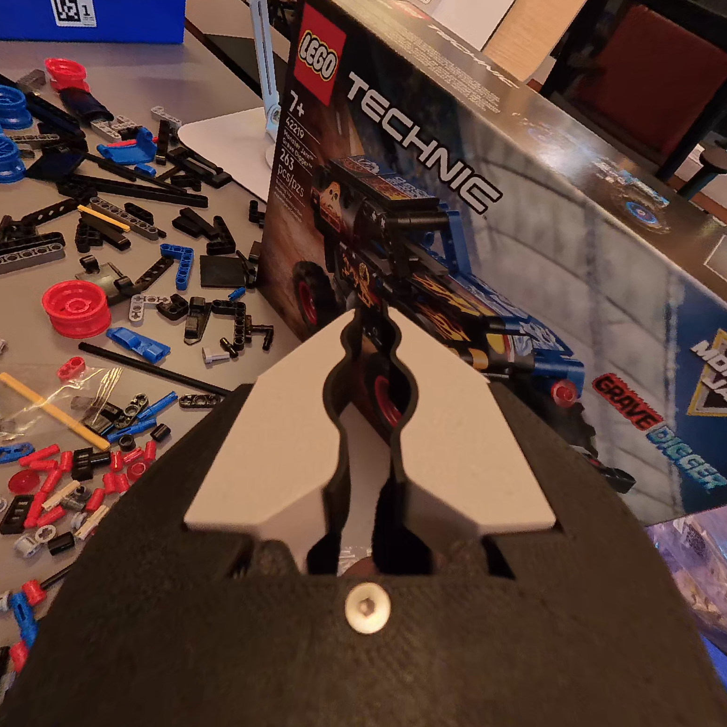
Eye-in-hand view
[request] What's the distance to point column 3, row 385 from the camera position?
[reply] 20.5 cm
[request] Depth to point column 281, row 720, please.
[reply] 4.2 cm
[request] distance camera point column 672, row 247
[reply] 11.4 cm
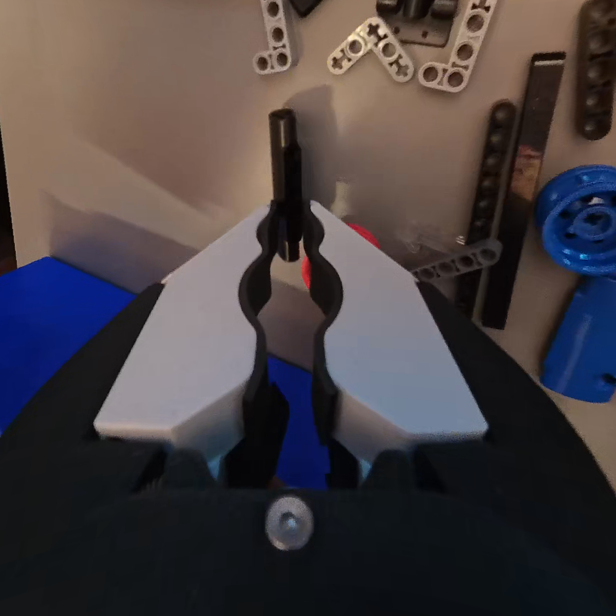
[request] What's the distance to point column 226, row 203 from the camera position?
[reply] 18.3 cm
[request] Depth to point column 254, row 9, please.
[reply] 12.9 cm
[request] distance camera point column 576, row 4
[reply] 10.3 cm
